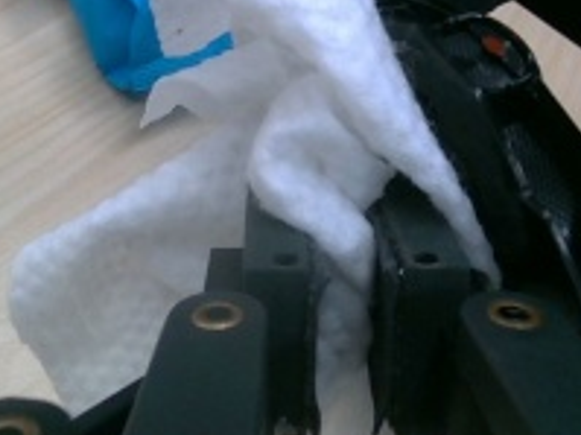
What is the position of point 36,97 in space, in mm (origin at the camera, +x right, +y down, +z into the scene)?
(-99, -47, 240)

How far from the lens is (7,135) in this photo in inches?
8.90

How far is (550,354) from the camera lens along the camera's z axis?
6.5cm

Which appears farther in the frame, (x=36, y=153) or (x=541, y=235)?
(x=36, y=153)

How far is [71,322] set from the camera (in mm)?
109

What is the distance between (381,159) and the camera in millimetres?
91

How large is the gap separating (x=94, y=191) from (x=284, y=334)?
6.58 inches

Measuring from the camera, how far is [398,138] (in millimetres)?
86

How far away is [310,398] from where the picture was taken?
8.1cm

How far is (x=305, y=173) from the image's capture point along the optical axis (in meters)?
0.089

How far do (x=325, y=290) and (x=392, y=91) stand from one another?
2.9 centimetres

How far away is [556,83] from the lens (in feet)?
1.334

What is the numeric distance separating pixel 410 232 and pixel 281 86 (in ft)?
0.099

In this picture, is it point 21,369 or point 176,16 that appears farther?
point 21,369

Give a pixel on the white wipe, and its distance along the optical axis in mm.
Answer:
(293,100), 89 mm

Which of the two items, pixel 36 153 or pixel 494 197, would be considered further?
pixel 36 153

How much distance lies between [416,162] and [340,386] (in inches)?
1.33

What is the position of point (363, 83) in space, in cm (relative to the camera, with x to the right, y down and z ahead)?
(1.0, -1.8, 8.4)
